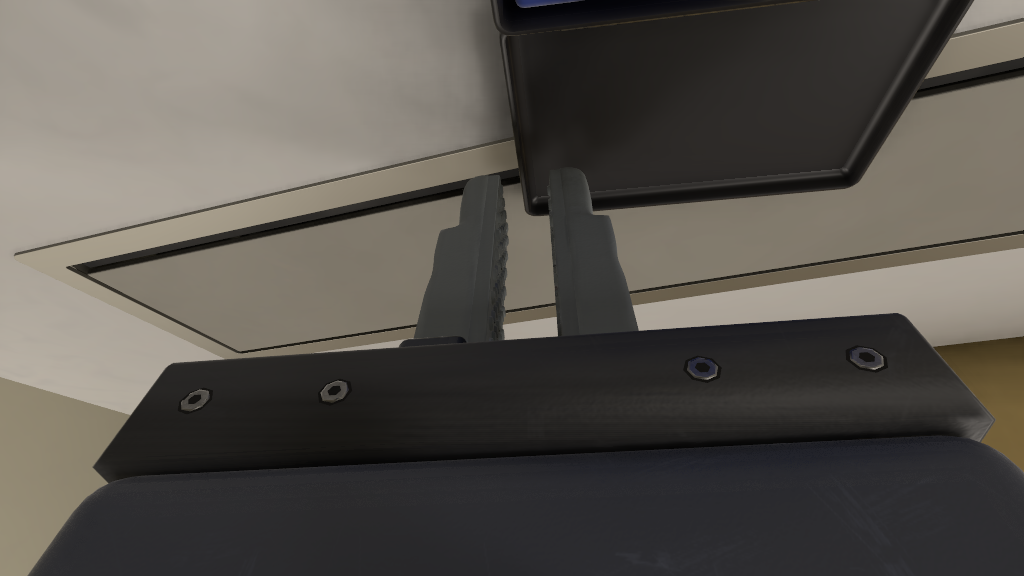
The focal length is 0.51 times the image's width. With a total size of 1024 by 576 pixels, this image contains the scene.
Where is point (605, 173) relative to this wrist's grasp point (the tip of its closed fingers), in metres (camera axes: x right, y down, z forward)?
(0.026, -0.012, 0.014)

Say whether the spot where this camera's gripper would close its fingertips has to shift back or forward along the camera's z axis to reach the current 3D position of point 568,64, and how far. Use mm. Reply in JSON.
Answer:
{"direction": "back", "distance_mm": 21}

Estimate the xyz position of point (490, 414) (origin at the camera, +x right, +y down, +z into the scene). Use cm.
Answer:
(-0.3, 1.6, 6.8)

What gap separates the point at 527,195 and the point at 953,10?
0.117 m

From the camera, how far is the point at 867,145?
16.5 centimetres

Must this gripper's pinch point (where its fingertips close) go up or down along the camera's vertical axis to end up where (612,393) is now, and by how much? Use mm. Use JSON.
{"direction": "down", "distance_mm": 40}

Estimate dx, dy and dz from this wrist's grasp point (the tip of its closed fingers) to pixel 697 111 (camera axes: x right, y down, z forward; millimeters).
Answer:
(49, -25, -7)

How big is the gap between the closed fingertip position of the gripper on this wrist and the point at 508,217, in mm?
42

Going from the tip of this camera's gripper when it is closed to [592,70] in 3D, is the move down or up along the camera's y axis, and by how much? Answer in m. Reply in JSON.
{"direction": "up", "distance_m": 0.032}

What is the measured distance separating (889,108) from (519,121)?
0.348 feet

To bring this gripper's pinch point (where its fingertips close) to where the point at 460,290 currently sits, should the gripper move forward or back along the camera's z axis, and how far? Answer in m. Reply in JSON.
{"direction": "back", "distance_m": 0.051}

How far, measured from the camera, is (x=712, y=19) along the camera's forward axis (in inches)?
5.15

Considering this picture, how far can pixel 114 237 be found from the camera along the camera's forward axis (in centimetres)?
20.8

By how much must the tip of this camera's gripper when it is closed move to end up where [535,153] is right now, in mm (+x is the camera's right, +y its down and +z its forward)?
(3, -16, 6)

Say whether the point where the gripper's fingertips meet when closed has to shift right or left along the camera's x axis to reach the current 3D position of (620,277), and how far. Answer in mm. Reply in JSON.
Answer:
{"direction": "right", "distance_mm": 18}

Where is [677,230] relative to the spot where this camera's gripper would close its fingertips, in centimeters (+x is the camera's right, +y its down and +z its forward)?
(6.2, 0.3, 5.2)

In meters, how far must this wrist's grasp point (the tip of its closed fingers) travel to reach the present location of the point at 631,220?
0.062

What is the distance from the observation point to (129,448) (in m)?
0.071

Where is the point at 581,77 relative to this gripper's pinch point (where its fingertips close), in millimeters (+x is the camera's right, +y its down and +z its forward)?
(14, -31, -17)

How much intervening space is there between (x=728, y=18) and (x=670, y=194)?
61mm
